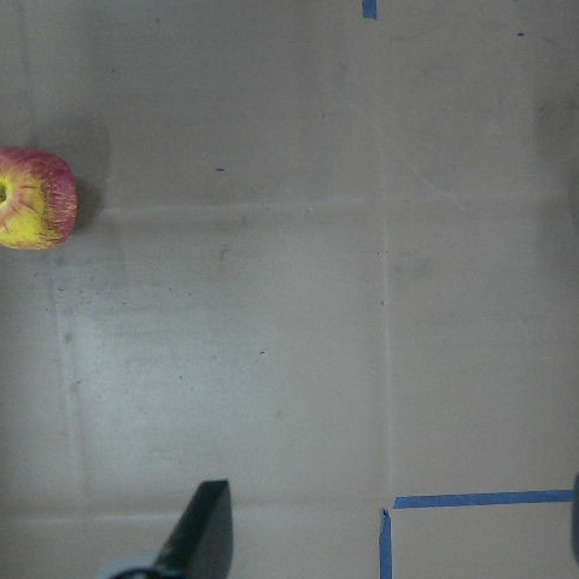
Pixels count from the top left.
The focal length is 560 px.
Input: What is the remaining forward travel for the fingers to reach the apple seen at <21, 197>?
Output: ~0.202 meters
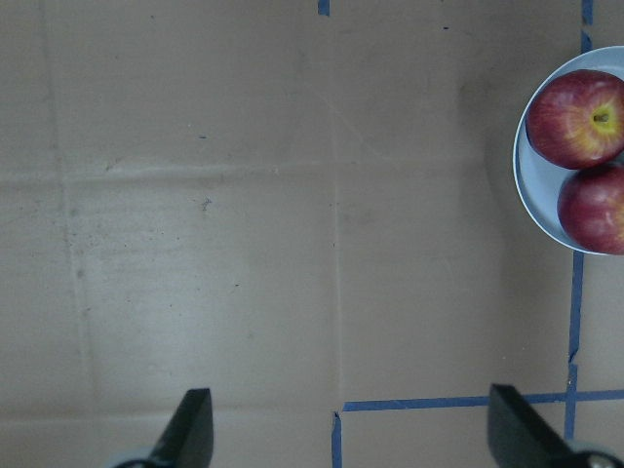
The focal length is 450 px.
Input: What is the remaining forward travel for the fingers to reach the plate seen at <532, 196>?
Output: ~0.259 meters
